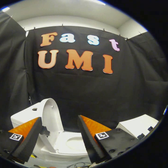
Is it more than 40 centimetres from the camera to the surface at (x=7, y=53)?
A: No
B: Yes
B
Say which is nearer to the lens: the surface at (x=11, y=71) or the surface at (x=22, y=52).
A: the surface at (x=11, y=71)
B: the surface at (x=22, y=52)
A
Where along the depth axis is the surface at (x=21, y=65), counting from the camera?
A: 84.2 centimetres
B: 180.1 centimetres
A
